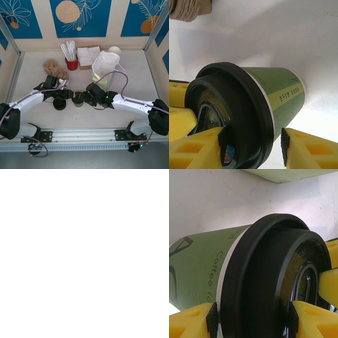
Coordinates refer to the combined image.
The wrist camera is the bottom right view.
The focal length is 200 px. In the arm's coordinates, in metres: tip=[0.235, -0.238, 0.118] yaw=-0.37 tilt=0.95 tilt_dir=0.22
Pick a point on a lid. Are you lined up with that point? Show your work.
Lid: pixel (252, 329)
Where the gripper would land if lowered straight down: (251, 312)
Error right in the picture ≈ -0.008 m
Error up in the picture ≈ -0.003 m
Picture right, in the arm's axes = (cos(yaw), sin(yaw)) = (cos(-0.37), sin(-0.37)) = (0.932, -0.362)
Picture up, in the arm's axes = (-sin(yaw), cos(yaw)) = (0.362, 0.932)
Move = error right × picture right + error up × picture up = -0.008 × (0.932, -0.362) + (-0.003) × (0.362, 0.932) = (-0.009, 0.000) m
Goal = tip + move = (0.235, -0.238) + (-0.009, 0.000) = (0.226, -0.238) m
Distance to move = √((-0.009)² + 0.000²) = 0.009 m
Lined up (within 0.02 m)? 0.009 < 0.02, so yes
